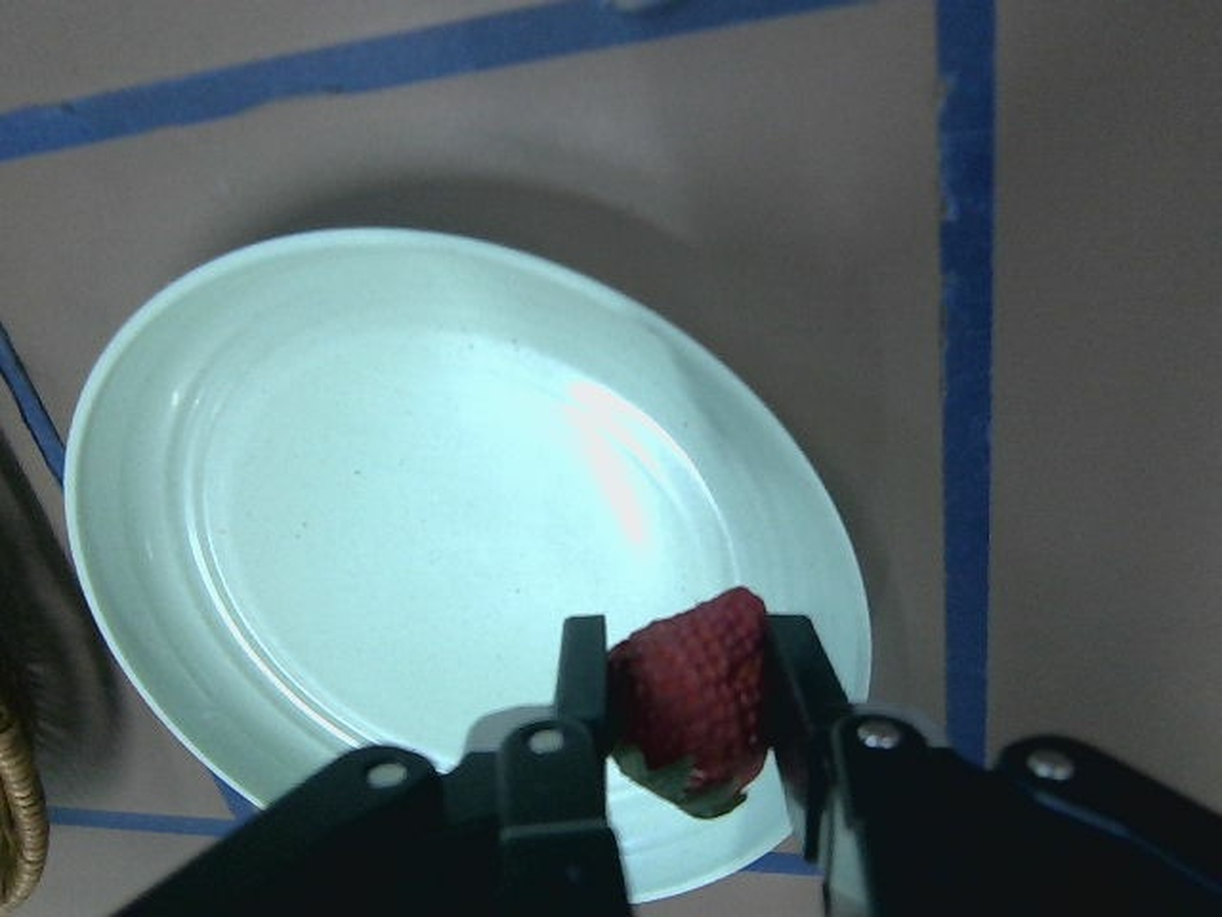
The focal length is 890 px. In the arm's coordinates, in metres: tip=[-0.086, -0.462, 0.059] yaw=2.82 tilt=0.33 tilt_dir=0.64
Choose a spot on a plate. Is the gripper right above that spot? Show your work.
Plate: pixel (371, 453)
Where the gripper would land: (690, 671)
Offset right in the picture ≈ -0.087 m
Offset up in the picture ≈ 0.009 m
Picture right, in the arm's axes = (cos(yaw), sin(yaw)) = (cos(2.82), sin(2.82)) = (-0.949, 0.316)
Picture up, in the arm's axes = (-sin(yaw), cos(yaw)) = (-0.316, -0.949)
Move = offset right * picture right + offset up * picture up = -0.087 * (-0.949, 0.316) + 0.009 * (-0.316, -0.949) = (0.080, -0.036) m
Goal = tip + move = (-0.086, -0.462) + (0.080, -0.036) = (-0.006, -0.498) m
Length of the move = sqrt(0.080^2 + (-0.036)^2) = 0.088 m
Lined up (within 0.02 m)? 0.088 >= 0.02, so no
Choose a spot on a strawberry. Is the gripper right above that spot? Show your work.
Strawberry: pixel (684, 679)
Where the gripper would land: (690, 671)
Offset right in the picture ≈ 0.002 m
Offset up in the picture ≈ 0.014 m
Picture right, in the arm's axes = (cos(yaw), sin(yaw)) = (cos(2.82), sin(2.82)) = (-0.949, 0.316)
Picture up, in the arm's axes = (-sin(yaw), cos(yaw)) = (-0.316, -0.949)
Move = offset right * picture right + offset up * picture up = 0.002 * (-0.949, 0.316) + 0.014 * (-0.316, -0.949) = (-0.006, -0.013) m
Goal = tip + move = (-0.086, -0.462) + (-0.006, -0.013) = (-0.092, -0.475) m
Length of the move = sqrt((-0.006)^2 + (-0.013)^2) = 0.014 m
Lined up (within 0.02 m)? 0.014 < 0.02, so yes
